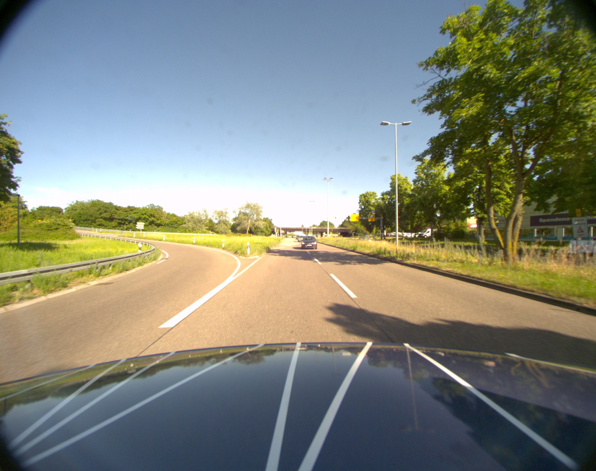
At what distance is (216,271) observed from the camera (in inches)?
403

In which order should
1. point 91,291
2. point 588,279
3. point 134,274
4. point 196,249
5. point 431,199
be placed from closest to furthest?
point 588,279 → point 91,291 → point 134,274 → point 196,249 → point 431,199

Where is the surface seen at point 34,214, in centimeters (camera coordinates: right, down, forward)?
(-5437, -481, 4293)

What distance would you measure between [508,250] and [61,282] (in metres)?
15.2

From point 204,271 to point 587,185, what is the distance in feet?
97.8

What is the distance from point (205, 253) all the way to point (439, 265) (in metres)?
19.5

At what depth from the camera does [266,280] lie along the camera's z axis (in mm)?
7834

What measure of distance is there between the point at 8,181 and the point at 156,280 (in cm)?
921

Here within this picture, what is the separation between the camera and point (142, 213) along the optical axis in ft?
237

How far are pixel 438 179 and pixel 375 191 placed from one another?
33.7 m

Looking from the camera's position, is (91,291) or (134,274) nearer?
(91,291)

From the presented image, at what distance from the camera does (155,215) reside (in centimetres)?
7229

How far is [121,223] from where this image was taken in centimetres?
7014

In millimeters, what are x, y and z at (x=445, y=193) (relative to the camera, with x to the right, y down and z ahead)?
(27019, -8289, 38795)

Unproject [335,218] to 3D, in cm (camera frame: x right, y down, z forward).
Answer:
(886, -472, 5086)

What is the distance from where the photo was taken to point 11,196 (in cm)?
1508

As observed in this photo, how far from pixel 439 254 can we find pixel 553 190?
18.3 m

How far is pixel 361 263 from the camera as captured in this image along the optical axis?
11757 millimetres

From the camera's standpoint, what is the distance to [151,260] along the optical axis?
14.0 meters

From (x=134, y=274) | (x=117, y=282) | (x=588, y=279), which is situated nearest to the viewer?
(x=588, y=279)

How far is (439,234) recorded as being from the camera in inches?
1855

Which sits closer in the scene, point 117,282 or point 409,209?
point 117,282

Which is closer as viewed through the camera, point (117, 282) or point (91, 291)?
point (91, 291)
